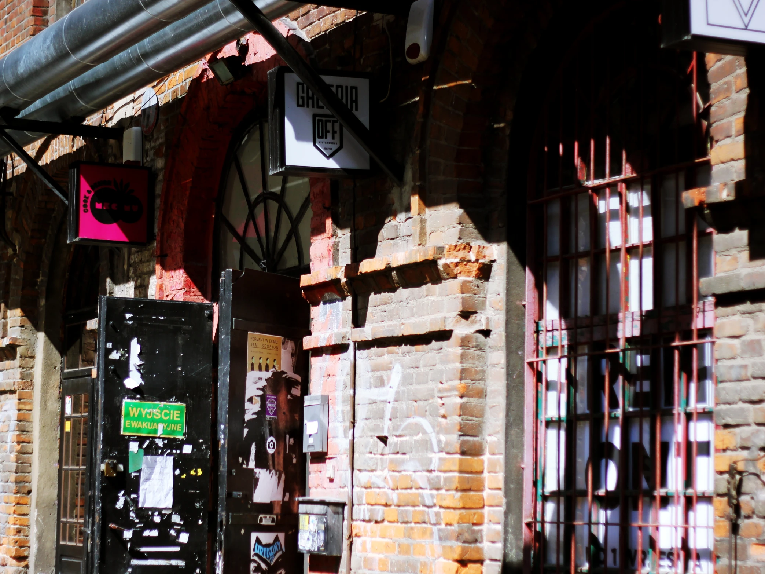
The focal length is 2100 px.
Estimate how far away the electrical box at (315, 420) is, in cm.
1173.2
